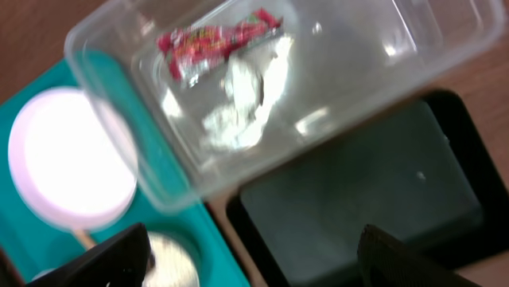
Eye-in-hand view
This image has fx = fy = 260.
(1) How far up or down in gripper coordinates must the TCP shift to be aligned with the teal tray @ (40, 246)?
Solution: 231 mm down
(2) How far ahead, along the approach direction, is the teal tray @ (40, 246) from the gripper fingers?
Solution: 210 mm
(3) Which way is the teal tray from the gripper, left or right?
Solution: left
